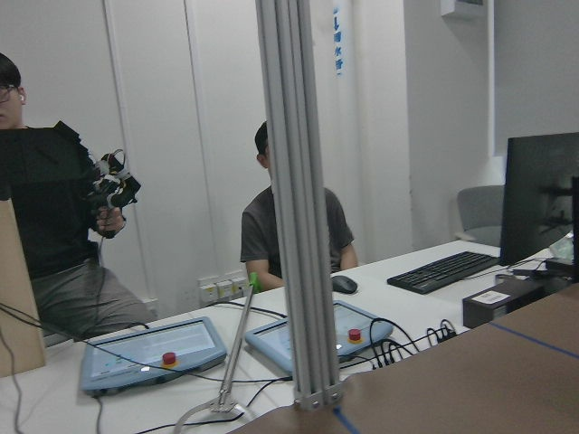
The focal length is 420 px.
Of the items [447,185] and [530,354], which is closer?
[530,354]

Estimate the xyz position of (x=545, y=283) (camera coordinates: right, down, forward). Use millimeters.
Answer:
(672, 170, 1102)

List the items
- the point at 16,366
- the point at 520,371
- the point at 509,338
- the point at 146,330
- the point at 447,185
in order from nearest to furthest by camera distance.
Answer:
the point at 520,371
the point at 509,338
the point at 16,366
the point at 146,330
the point at 447,185

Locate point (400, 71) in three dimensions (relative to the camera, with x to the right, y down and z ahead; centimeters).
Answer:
(61.3, -81.4, 232.4)

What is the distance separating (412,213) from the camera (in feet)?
7.97

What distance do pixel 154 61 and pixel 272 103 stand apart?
192.5 centimetres

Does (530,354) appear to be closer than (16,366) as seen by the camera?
Yes

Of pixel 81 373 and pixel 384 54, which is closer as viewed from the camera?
pixel 81 373

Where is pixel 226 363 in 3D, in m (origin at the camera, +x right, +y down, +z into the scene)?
(-0.136, 0.313, 0.910)

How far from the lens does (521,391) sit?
588mm

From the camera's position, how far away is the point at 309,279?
56.4 centimetres

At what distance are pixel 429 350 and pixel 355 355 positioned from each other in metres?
0.20

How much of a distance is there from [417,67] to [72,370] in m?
2.19

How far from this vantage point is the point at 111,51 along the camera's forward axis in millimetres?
2078

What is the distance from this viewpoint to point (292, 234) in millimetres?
546

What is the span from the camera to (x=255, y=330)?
1.02 m

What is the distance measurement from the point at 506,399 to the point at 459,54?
237.5 centimetres

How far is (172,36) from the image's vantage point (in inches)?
86.77

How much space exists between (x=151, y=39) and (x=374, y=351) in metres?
1.97

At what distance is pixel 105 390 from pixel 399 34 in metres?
2.20

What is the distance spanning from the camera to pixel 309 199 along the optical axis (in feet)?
1.80

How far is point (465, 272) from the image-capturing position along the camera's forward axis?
1346 millimetres

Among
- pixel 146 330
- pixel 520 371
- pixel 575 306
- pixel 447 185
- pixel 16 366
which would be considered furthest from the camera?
pixel 447 185
